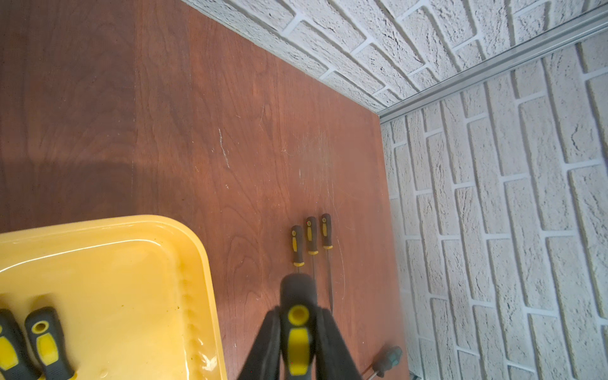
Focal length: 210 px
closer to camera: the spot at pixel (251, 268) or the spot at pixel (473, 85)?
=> spot at pixel (251, 268)
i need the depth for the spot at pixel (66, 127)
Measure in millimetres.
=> 200
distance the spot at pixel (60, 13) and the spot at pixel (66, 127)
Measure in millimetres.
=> 109
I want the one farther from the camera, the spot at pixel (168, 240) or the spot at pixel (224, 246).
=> spot at pixel (224, 246)
